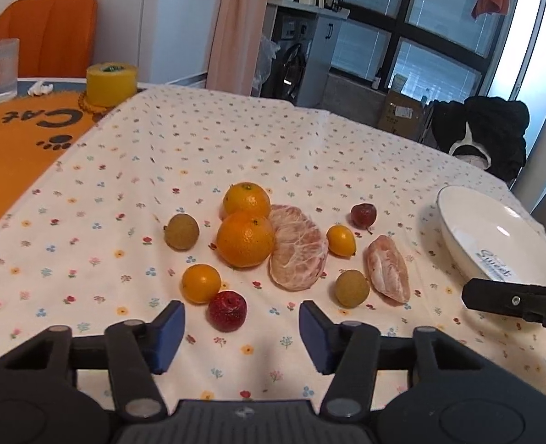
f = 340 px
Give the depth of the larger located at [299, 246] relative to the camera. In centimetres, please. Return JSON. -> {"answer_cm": 26.1}
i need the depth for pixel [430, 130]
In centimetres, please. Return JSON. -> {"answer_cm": 124.6}
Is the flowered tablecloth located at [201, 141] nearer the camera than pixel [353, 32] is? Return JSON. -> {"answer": true}
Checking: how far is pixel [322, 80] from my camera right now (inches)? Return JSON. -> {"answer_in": 102.9}
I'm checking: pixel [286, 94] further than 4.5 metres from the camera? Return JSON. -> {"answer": false}
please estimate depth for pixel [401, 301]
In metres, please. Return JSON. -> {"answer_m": 0.252}
